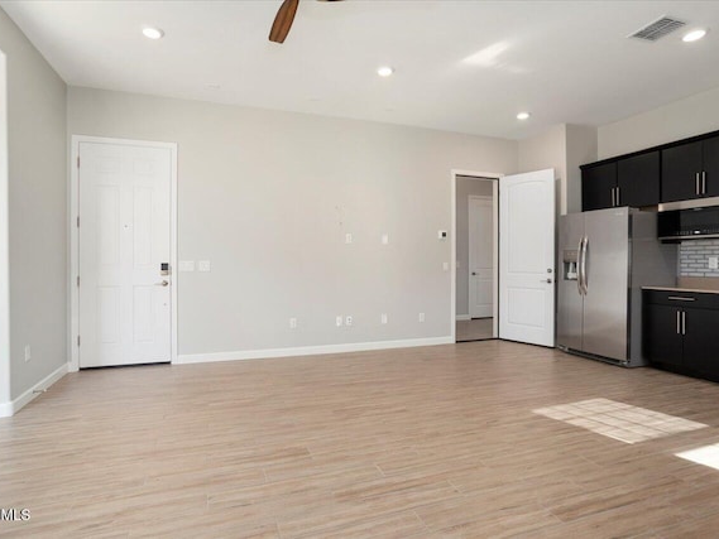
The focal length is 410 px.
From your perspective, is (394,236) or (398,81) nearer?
(398,81)

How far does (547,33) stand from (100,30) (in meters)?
3.60

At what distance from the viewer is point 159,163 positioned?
4518 mm

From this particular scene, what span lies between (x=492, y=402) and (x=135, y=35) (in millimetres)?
4218

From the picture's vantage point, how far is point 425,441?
105 inches

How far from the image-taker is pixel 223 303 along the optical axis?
4749 mm

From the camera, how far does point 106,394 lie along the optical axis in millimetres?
3520

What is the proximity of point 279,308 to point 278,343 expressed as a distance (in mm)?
437

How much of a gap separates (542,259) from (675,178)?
5.50 feet

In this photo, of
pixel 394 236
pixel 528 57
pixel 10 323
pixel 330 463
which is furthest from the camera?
pixel 394 236

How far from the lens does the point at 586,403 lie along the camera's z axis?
135 inches

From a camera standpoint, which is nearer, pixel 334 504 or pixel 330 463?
pixel 334 504

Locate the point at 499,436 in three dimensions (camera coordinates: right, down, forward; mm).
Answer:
(932, 1113, 2763)

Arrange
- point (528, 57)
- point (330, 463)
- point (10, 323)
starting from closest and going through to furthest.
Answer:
point (330, 463)
point (10, 323)
point (528, 57)

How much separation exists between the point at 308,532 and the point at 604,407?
8.87ft

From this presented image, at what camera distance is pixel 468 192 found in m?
8.52

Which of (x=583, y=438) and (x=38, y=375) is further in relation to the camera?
(x=38, y=375)

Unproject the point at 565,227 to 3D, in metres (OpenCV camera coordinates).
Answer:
(2.68, -0.55, 5.44)

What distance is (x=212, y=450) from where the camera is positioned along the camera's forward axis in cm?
250

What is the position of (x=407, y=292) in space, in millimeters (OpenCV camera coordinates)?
(659, 315, 5692)

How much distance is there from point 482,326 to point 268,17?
20.2 feet

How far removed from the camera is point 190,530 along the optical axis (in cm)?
173

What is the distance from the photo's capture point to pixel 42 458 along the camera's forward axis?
2.34m
